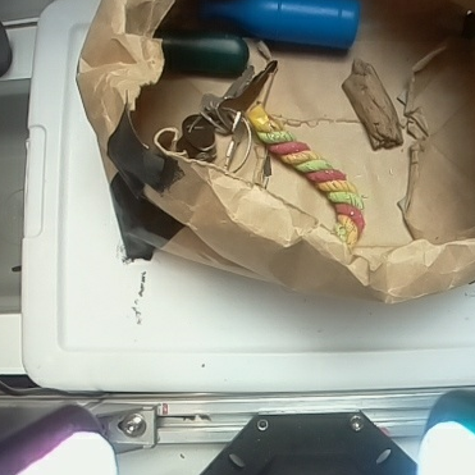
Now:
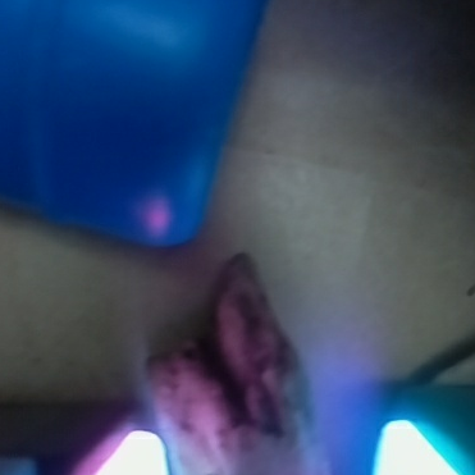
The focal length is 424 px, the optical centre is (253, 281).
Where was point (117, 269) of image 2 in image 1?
[335, 67]
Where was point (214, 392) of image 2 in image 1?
[360, 77]
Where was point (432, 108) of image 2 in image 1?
[391, 24]
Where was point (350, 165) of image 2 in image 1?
[377, 39]
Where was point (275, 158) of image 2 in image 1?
[361, 40]
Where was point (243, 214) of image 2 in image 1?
[357, 52]
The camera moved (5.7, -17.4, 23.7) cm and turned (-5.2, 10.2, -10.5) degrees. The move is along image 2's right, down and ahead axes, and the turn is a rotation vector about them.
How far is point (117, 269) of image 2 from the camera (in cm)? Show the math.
Match in image 1: (335, 67)
Lens distortion: small
Without the rotation = (335, 67) rotated by (5.2, -10.2, 10.5) degrees = (303, 36)
Disparity in y = 36 - 269 = -233 px
Pixels from centre = 36 - 281 = -245 px
Depth = (focal length × move down - pixels from centre × move ahead) / disparity = (424 × (-17.4) - (-245) × 23.7) / (-233) = (-7377.6 - (-5806.5)) / (-233) = -1571.1 / (-233) = 6.7 cm
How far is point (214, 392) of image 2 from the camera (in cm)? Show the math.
Match in image 1: (360, 77)
Lens distortion: too large to triangulate
Depth by eye ≈ 5.5 cm
